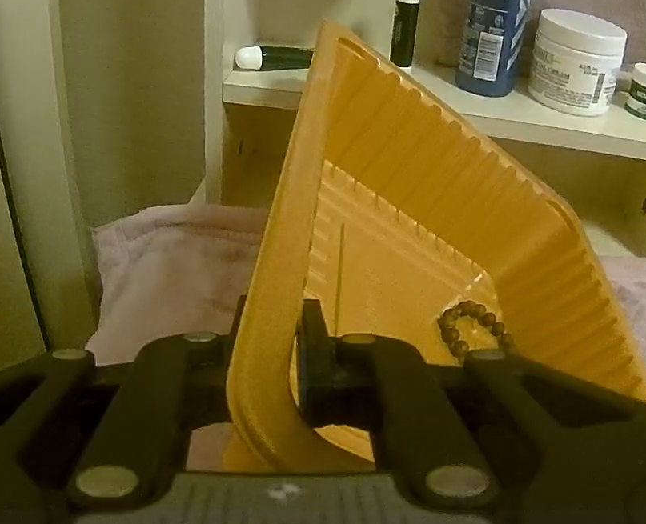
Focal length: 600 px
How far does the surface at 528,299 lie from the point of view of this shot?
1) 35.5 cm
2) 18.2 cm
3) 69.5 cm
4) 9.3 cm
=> 1)
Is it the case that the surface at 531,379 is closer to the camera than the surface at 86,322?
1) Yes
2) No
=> 1)
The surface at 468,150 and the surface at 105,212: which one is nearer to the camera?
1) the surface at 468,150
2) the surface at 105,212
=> 1)
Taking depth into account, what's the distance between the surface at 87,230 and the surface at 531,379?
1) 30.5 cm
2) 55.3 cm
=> 2)
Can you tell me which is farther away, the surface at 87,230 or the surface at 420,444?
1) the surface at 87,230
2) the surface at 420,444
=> 1)
